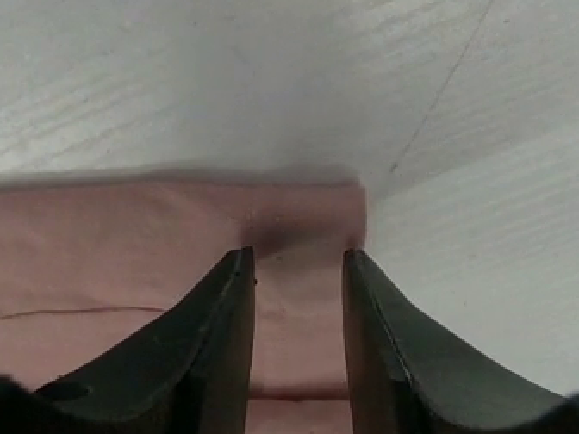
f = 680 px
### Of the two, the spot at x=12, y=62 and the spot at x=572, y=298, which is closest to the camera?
the spot at x=12, y=62

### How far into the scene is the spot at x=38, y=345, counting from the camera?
about 17.7cm

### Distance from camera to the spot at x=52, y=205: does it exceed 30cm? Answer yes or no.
no

